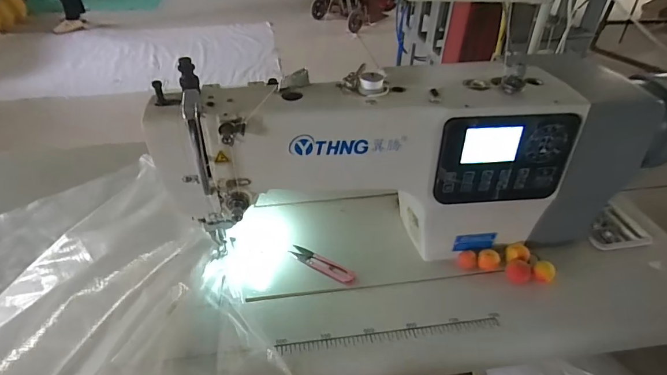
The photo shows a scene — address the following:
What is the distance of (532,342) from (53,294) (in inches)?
22.08

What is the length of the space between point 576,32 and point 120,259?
6.452 ft

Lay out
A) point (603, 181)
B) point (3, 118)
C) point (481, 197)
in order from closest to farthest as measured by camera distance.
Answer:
point (481, 197)
point (603, 181)
point (3, 118)

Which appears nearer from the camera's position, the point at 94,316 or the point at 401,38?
the point at 94,316

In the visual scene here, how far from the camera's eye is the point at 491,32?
1.00 meters

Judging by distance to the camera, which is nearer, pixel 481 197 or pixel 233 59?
pixel 481 197

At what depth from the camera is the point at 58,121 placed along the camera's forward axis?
204.3 centimetres

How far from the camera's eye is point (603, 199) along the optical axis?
0.54 meters

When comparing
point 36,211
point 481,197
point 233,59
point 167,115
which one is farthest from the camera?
point 233,59

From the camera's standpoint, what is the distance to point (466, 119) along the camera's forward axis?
0.42 m

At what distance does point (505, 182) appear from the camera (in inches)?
18.13

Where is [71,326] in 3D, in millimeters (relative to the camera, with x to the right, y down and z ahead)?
(-263, 140, 390)

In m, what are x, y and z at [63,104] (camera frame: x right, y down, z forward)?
(-1.372, -0.417, 2.044)

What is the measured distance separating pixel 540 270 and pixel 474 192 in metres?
0.14

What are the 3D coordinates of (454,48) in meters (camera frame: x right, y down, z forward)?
(0.317, -0.363, 1.102)

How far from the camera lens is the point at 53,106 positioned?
202.6cm

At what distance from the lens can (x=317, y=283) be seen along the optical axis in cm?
51.5

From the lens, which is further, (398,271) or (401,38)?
(401,38)

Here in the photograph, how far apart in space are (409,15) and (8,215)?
178.2 centimetres

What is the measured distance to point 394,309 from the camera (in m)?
0.48

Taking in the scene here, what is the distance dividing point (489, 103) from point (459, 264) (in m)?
0.22

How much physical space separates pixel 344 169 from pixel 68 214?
1.464 ft

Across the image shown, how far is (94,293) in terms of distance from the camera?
1.362 ft
